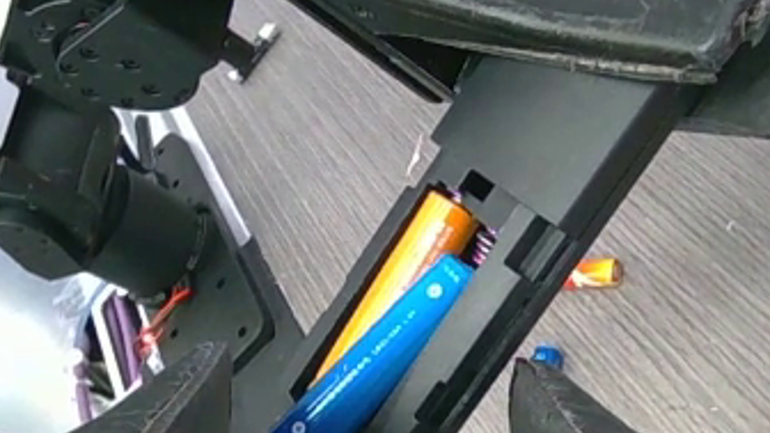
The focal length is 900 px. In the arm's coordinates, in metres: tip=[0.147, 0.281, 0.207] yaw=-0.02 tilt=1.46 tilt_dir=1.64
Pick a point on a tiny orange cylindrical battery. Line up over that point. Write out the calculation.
Tiny orange cylindrical battery: at (443, 227)
Spot straight below the gripper: (367, 371)
Gap right in the picture ≈ 0.018 m
Gap up in the picture ≈ 0.020 m
Picture right, in the arm's axes = (cos(yaw), sin(yaw)) = (cos(-0.02), sin(-0.02)) = (1.000, -0.020)
Picture up, in the arm's axes = (-sin(yaw), cos(yaw)) = (0.020, 1.000)
Move = gap right × picture right + gap up × picture up = 0.018 × (1.000, -0.020) + 0.020 × (0.020, 1.000) = (0.018, 0.020) m
Goal = tip + move = (0.147, 0.281) + (0.018, 0.020) = (0.165, 0.301) m
Length of the move = √(0.018² + 0.020²) = 0.027 m
Lined up already (within 0.02 m)? 0.027 ≥ 0.02, so no
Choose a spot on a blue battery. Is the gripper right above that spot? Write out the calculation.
Blue battery: at (342, 402)
Spot straight below the gripper: (367, 371)
Gap right in the picture ≈ -0.002 m
Gap up in the picture ≈ -0.006 m
Picture right, in the arm's axes = (cos(yaw), sin(yaw)) = (cos(-0.02), sin(-0.02)) = (1.000, -0.020)
Picture up, in the arm's axes = (-sin(yaw), cos(yaw)) = (0.020, 1.000)
Move = gap right × picture right + gap up × picture up = -0.002 × (1.000, -0.020) + (-0.006) × (0.020, 1.000) = (-0.002, -0.006) m
Goal = tip + move = (0.147, 0.281) + (-0.002, -0.006) = (0.145, 0.275) m
Length of the move = √((-0.002)² + (-0.006)²) = 0.006 m
Lined up (within 0.02 m)? 0.006 < 0.02, so yes
